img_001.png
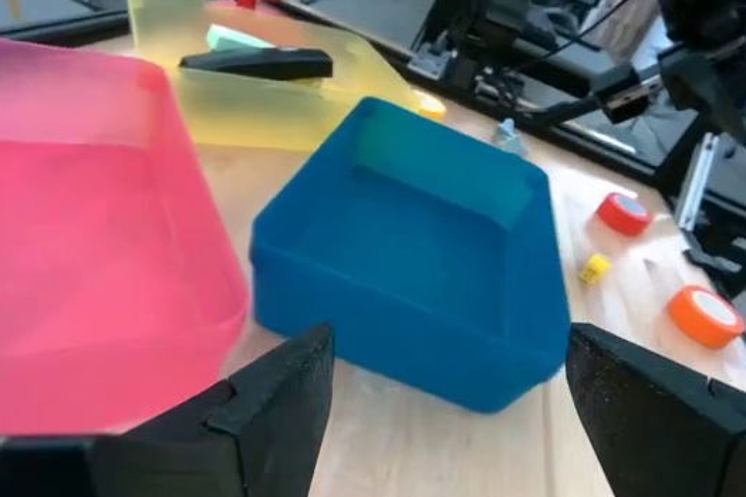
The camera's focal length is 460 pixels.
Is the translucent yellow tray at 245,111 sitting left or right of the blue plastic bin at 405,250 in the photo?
left

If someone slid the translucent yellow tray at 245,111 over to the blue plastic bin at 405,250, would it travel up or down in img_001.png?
down

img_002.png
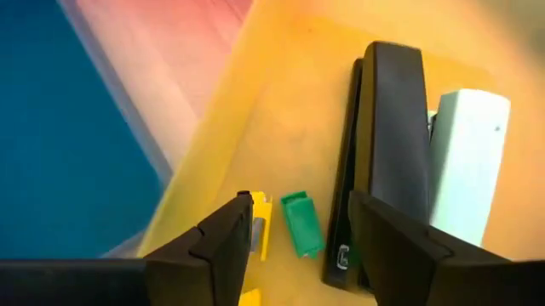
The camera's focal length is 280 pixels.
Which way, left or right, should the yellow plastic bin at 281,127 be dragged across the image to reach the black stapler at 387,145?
right

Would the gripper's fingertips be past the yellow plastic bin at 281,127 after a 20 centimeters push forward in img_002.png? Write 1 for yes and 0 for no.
1

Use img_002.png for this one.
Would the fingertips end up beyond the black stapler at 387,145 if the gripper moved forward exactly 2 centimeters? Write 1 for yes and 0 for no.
0

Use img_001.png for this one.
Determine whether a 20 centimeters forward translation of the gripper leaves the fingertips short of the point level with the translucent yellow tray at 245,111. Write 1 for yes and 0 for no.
1

